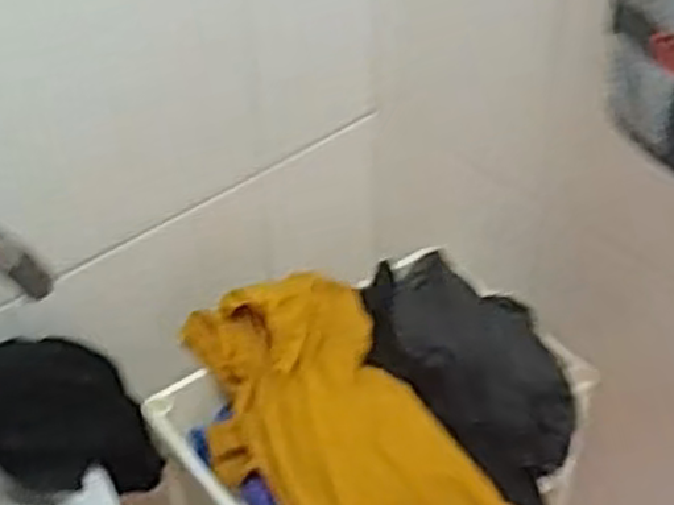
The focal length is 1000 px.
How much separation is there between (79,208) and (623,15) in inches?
17.94

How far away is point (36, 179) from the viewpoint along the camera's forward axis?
76.6 centimetres

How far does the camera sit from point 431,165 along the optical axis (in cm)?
108.4

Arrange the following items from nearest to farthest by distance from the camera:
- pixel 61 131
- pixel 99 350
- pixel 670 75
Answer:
pixel 670 75 < pixel 61 131 < pixel 99 350

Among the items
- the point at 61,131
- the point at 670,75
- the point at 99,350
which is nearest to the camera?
the point at 670,75

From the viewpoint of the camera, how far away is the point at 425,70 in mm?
998

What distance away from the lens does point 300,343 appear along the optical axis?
82.0cm

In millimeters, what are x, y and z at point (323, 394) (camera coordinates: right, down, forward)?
(-11, 110, 789)

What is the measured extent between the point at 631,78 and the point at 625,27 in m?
0.03

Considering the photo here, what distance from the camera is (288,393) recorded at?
804 millimetres

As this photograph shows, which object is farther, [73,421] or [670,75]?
[73,421]

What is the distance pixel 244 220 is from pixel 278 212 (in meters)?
0.04

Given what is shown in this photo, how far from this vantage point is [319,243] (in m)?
1.02

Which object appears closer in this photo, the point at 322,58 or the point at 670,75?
the point at 670,75

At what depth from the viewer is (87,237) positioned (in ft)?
2.71

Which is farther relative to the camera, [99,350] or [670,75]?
[99,350]

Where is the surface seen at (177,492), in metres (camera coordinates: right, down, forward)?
(-0.155, 0.231, 0.974)

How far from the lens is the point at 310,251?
1.00 meters

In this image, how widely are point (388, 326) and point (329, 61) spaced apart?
250 mm

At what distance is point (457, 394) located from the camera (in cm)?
81.7

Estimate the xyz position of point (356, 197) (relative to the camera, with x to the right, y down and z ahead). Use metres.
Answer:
(0.019, -0.058, 1.038)

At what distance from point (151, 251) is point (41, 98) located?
19.2 cm

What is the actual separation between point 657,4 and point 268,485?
48.0 cm
